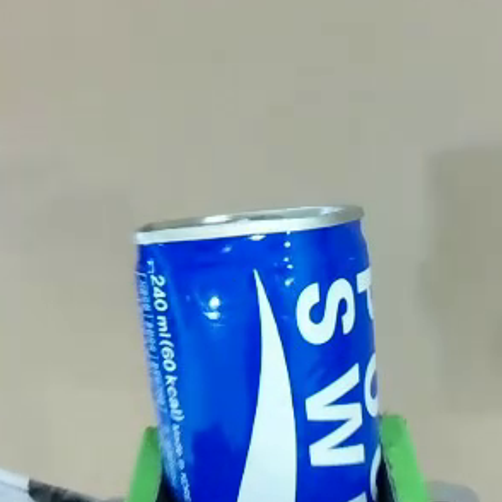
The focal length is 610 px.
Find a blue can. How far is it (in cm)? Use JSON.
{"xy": [256, 306], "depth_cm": 11.1}
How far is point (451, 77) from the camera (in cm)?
29.6
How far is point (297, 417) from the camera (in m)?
0.11
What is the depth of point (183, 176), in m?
0.36
